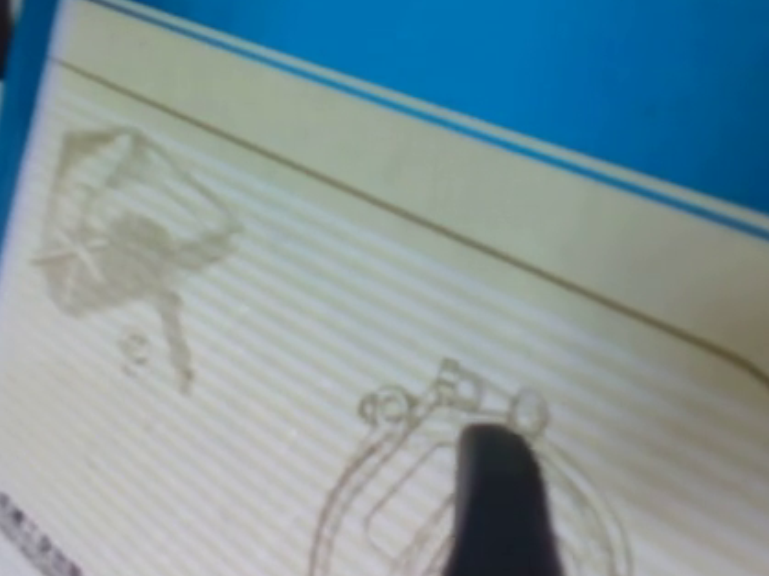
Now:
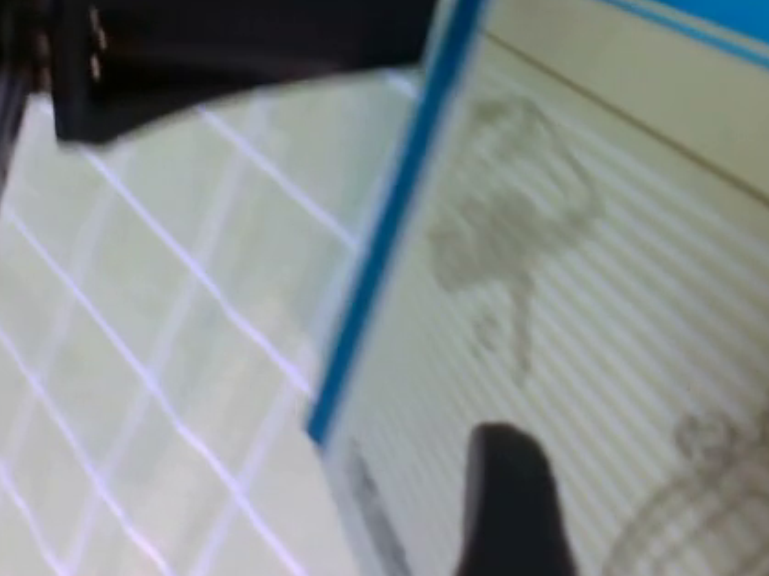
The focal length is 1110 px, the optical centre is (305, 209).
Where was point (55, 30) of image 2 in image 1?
out of view
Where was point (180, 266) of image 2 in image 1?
out of view
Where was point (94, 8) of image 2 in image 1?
out of view
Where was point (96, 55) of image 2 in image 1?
out of view
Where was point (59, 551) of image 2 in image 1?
out of view
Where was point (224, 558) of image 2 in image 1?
out of view
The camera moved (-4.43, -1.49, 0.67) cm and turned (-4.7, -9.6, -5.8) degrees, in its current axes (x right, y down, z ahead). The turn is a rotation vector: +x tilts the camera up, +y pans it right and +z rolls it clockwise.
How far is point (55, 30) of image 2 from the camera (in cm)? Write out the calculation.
In image 1: out of view, so can't triangulate
Depth ≈ 20.7 cm
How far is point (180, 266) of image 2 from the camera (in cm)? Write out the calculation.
In image 1: out of view, so can't triangulate
Depth ≈ 30.9 cm
